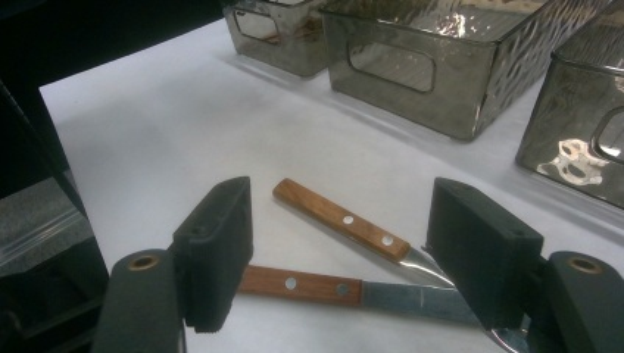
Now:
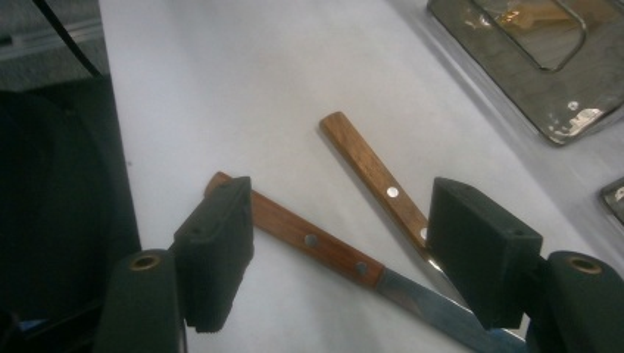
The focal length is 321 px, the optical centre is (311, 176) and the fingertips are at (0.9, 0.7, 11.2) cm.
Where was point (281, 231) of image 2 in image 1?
[263, 286]
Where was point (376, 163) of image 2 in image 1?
[327, 204]
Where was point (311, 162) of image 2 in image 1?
[275, 225]
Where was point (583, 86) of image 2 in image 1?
[456, 91]
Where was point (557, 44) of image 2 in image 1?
[422, 74]
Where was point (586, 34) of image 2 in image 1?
[434, 59]
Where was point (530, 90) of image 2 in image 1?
[428, 112]
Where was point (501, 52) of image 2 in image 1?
[395, 95]
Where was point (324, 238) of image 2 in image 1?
[302, 276]
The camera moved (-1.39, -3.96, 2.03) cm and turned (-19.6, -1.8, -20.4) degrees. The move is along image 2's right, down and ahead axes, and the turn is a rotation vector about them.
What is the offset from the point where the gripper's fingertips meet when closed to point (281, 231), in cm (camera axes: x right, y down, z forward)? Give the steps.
Match in image 1: (263, 286)
Lens distortion: small
With the camera's turn undone = (263, 286) rotated by (19.6, 1.8, 20.4) degrees = (260, 154)
Shift in y = 154 - 231 = -77 px
Pixels from centre = 154 - 176 = -22 px
Depth = (focal length * move down - pixels from centre * move ahead) / shift = (321 * (-3.96) - (-22) * 2.03) / (-77) = (-1271.16 - (-44.66)) / (-77) = -1226.5 / (-77) = 15.9 cm
Right of the camera = (x - centre x) * depth / focal length = (281 - 311) * 15.9 / 321 = -1.5 cm
Down from the camera = (y - centre y) * depth / focal length = (231 - 176) * 15.9 / 321 = 2.7 cm
Offset = (right, down, depth) - fingertips = (-1.5, 2.7, 15.9) - (0.9, 0.7, 11.2) = (-2.4, 2.0, 4.7) cm
Is that point where the fingertips would close? no
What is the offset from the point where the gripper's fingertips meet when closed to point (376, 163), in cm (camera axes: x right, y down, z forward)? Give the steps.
Match in image 1: (327, 204)
Lens distortion: small
With the camera's turn undone = (327, 204) rotated by (19.6, 1.8, 20.4) degrees = (346, 101)
Shift in y = 101 - 163 = -62 px
Pixels from centre = 101 - 176 = -75 px
Depth = (focal length * move down - pixels from centre * move ahead) / shift = (321 * (-3.96) - (-75) * 2.03) / (-62) = (-1271.16 - (-152.25)) / (-62) = -1118.91 / (-62) = 18.0 cm
Right of the camera = (x - centre x) * depth / focal length = (376 - 311) * 18.0 / 321 = 3.6 cm
Down from the camera = (y - centre y) * depth / focal length = (163 - 176) * 18.0 / 321 = -0.7 cm
Offset = (right, down, depth) - fingertips = (3.6, -0.7, 18.0) - (0.9, 0.7, 11.2) = (2.7, -1.4, 6.8) cm
Is that point where the fingertips would close? no
